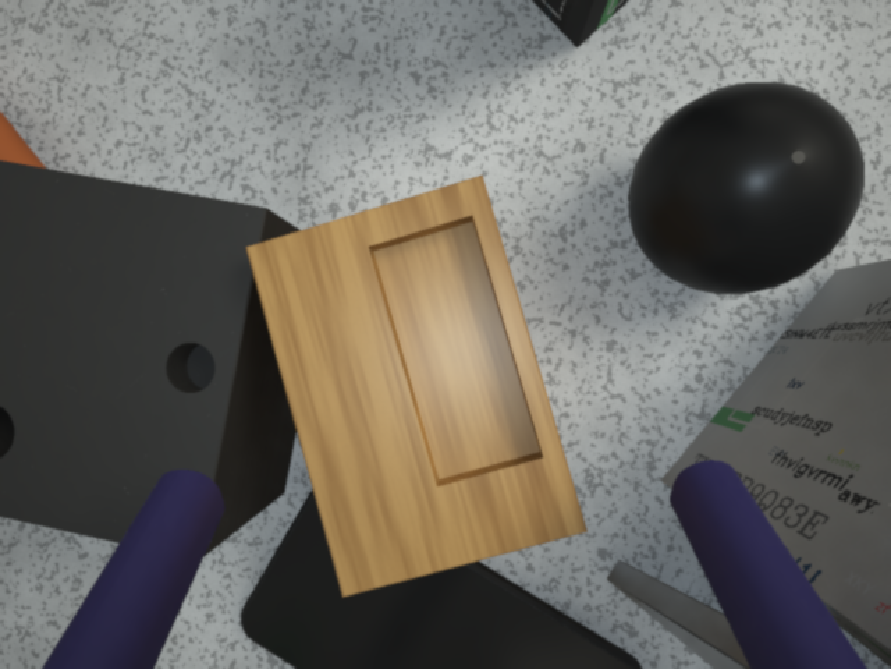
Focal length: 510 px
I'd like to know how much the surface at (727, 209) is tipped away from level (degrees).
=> 37
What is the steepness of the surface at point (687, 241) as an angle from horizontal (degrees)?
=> 63
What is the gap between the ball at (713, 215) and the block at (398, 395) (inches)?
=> 1.9
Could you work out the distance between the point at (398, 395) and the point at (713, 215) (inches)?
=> 4.0
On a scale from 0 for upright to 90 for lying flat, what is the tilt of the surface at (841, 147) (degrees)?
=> 66
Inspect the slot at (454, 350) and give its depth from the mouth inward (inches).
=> 0.3
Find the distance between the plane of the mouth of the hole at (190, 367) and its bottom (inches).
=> 0.4
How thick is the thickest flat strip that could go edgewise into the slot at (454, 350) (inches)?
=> 1.1
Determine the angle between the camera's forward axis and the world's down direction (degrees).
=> 3
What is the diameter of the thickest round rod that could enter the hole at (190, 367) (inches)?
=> 0.6
